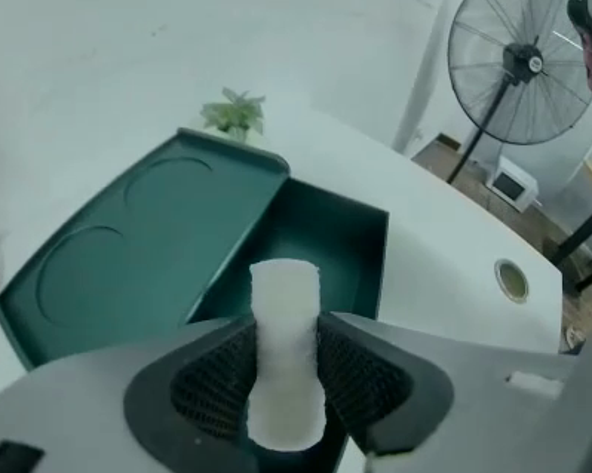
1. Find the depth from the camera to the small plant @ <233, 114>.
Somewhere near 31.6 centimeters.
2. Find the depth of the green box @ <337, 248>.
Somewhere near 25.9 centimeters.
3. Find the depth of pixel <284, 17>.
Somewhere near 25.9 centimeters.
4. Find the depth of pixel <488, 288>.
Somewhere near 25.5 centimeters.
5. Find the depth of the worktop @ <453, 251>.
Somewhere near 28.6 centimeters.
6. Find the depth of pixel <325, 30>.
Somewhere near 32.6 centimeters.
